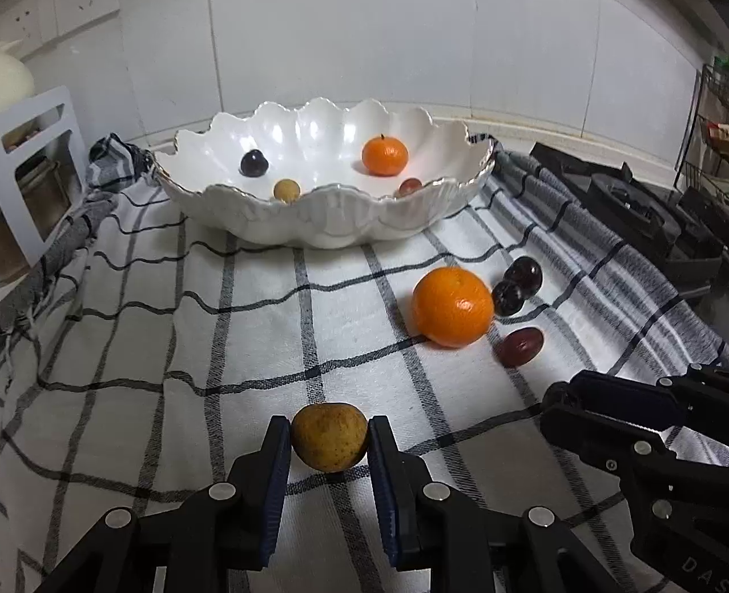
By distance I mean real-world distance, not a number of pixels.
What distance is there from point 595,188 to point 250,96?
404 mm

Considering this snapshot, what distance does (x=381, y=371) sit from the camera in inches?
6.96

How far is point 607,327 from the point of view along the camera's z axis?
0.20 m

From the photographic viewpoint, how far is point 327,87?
0.39 metres

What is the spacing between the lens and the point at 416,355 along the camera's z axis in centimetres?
18.6

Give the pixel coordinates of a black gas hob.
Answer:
(658, 223)

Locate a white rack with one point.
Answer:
(12, 203)

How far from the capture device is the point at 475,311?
176 mm

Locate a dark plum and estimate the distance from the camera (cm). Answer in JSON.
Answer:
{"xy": [254, 164], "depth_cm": 32.7}

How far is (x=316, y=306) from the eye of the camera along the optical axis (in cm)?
20.7

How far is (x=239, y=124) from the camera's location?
0.34 meters

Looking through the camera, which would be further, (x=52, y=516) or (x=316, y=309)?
(x=316, y=309)

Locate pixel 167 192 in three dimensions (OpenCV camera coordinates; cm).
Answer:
(-12.9, -7.4, 20.2)

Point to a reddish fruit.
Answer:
(411, 185)

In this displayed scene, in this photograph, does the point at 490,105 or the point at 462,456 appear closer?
the point at 462,456

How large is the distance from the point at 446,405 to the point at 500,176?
301 millimetres

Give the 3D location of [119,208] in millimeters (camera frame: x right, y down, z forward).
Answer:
(-247, -99, 289)

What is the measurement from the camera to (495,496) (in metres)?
0.13

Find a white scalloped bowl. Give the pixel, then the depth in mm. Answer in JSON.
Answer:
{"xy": [327, 223], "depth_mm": 195}

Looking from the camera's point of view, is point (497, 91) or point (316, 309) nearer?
point (316, 309)

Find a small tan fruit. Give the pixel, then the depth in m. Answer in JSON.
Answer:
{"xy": [287, 189], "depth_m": 0.277}

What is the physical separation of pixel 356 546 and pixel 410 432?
58 mm

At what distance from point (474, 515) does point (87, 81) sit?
1.713 ft
